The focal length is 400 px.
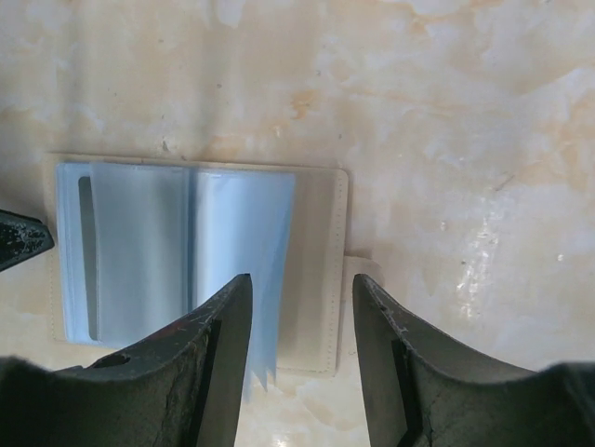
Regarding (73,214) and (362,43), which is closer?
(362,43)

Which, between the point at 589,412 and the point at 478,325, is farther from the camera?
the point at 478,325

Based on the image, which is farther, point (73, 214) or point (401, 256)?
point (73, 214)

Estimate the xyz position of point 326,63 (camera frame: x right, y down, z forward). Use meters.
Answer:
(0.014, -0.073, 0.184)

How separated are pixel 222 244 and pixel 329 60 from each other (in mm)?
101

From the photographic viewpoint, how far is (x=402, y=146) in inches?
7.18

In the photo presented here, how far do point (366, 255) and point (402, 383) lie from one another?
0.121m

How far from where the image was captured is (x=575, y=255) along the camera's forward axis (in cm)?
17.4

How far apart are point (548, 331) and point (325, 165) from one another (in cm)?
13.0

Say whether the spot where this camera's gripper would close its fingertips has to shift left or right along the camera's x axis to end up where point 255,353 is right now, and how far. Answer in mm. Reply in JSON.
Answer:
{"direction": "left", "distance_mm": 23}

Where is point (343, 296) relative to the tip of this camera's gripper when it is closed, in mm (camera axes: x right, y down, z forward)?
(21, 14, 47)

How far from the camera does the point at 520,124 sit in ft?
0.564

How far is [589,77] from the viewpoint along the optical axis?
165mm

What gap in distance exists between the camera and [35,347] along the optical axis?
23.3cm

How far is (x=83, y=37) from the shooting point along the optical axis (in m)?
0.203

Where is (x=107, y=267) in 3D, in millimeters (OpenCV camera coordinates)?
(-101, 24, 217)

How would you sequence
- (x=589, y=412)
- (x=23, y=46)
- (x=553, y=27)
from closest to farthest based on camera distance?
(x=589, y=412), (x=553, y=27), (x=23, y=46)

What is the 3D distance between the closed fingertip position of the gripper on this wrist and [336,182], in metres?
0.060

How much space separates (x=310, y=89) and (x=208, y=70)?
0.051 metres

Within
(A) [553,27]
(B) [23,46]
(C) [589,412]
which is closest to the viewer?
(C) [589,412]

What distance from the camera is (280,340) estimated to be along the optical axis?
8.07 inches

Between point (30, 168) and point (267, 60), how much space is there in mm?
140

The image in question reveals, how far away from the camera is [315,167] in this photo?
0.191m

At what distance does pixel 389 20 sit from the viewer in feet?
0.579

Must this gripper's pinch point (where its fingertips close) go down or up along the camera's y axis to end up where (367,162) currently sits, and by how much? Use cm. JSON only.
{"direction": "up", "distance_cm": 5.0}

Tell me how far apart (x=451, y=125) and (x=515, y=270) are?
73 millimetres

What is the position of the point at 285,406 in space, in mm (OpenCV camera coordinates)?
(-6, 96, 210)
